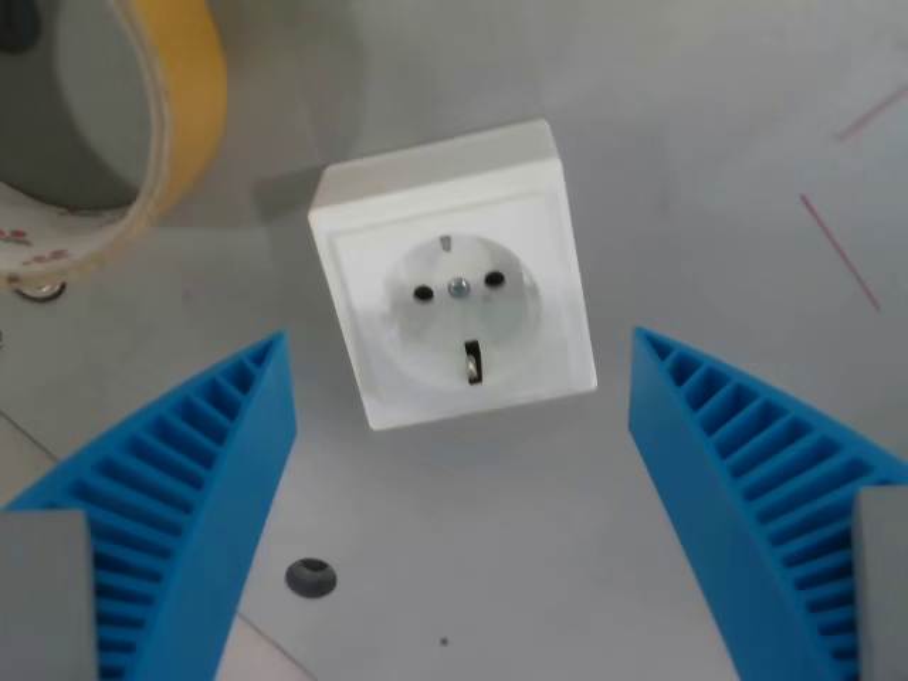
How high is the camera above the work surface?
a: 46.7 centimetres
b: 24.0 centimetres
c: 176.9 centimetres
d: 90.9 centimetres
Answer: b: 24.0 centimetres
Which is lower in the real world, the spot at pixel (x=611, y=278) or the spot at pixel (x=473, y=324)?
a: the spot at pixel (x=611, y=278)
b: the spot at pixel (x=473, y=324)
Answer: a: the spot at pixel (x=611, y=278)
